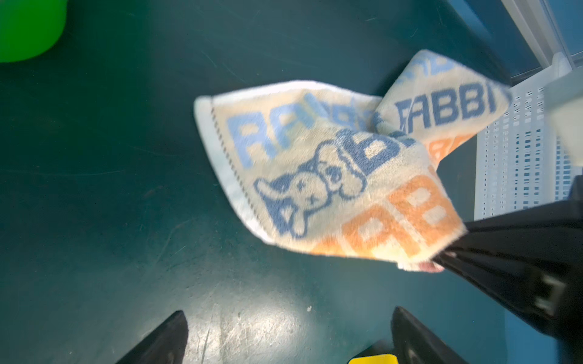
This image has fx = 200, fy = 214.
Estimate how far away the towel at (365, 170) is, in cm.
19.1
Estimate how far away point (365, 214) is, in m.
0.155
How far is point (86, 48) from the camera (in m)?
0.124
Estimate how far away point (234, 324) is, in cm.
17.1
